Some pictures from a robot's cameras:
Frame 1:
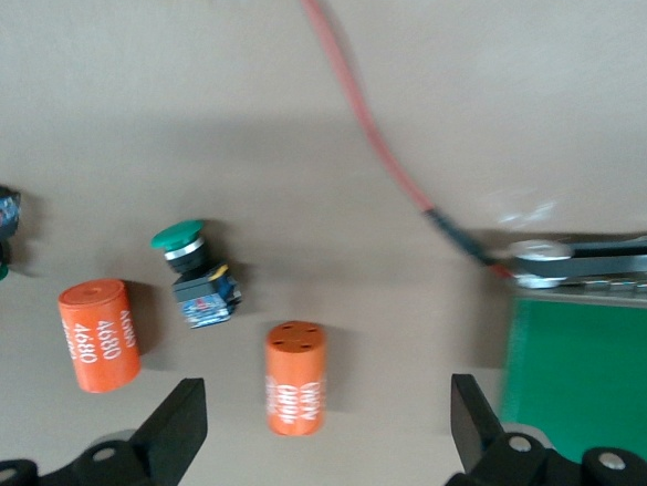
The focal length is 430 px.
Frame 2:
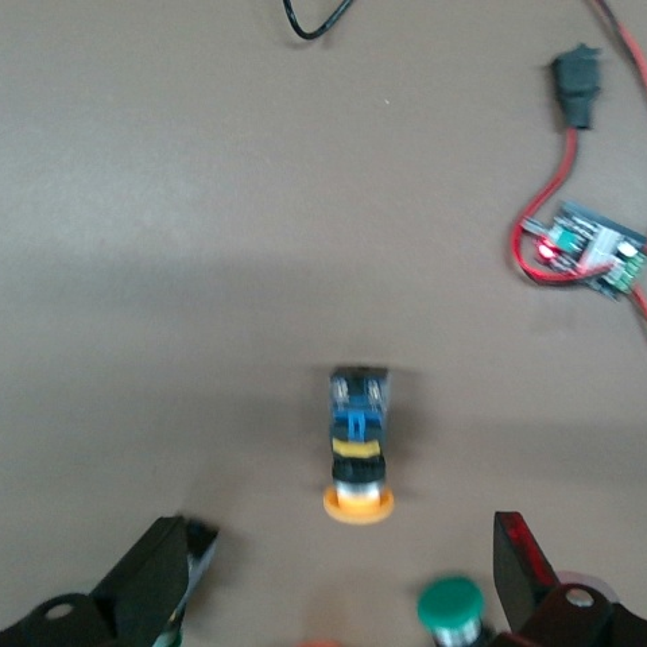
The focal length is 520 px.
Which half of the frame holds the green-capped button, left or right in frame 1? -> left
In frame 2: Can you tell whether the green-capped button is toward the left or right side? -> right
